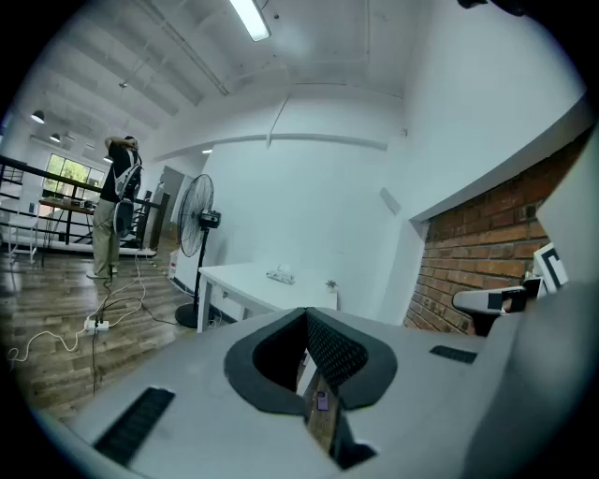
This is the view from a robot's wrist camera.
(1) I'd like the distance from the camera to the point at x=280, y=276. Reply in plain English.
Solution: Depth: 927 mm.
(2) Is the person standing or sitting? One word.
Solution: Standing
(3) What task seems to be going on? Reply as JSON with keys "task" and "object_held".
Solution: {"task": "unclear", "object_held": null}
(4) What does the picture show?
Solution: A wide-angle view over a grey gripper shows a bright room with white walls, a brick section, a white table, a black fan and a person on a wooden floor.
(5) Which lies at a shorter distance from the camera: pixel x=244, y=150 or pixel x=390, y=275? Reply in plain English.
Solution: I'd say pixel x=390, y=275.
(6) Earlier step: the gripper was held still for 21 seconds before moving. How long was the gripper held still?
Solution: The gripper was held still for 21 seconds.
